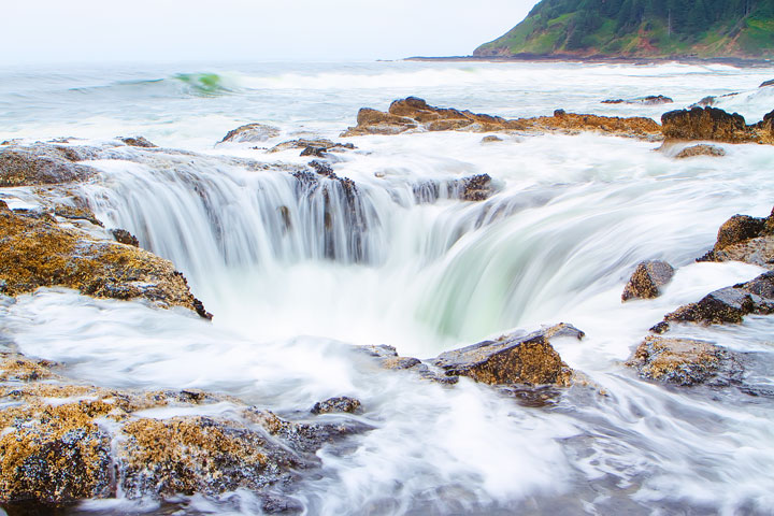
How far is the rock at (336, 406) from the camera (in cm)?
288.3
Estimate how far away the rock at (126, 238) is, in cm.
498.8
